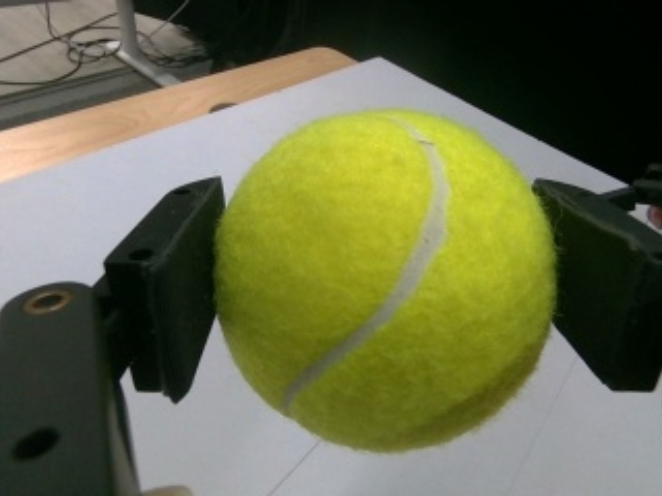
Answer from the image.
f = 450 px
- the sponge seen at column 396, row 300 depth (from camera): Can't see any sponge.
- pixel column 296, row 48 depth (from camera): 161 cm.
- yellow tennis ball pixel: column 385, row 280
